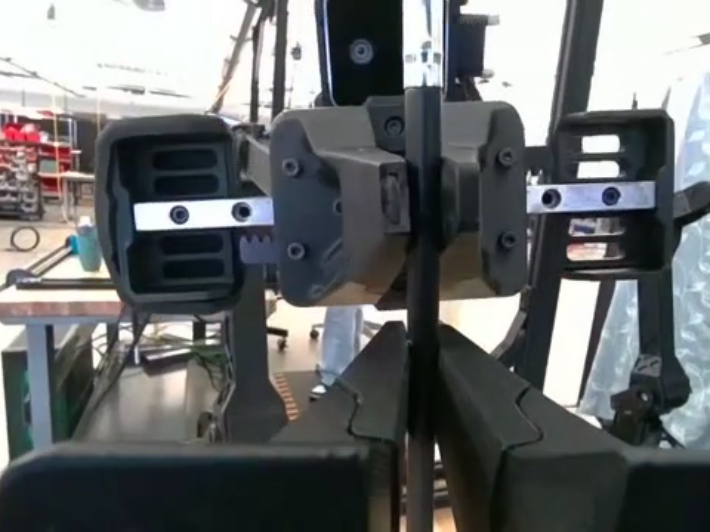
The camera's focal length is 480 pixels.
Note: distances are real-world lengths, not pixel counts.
Q: distance between the spot at (191, 164) and the spot at (119, 319)? Tell me briefly.
approx 1.43 m
Tell me the distance from the camera to the spot at (191, 164). Tell me briefly.
Maybe 0.16 m.
Report the depth value at the spot at (119, 319). Tell me briefly.
Approximately 1.43 m.
Say whether the spot at (691, 455) is located less than 0.014 m from the camera that shot this.
No
How far does the camera sit from the spot at (494, 429)? Answer in a sentence.
It's roughly 0.06 m from the lens.
Looking at this photo, is the spot at (65, 380) farther from the camera than the spot at (0, 135)?
No
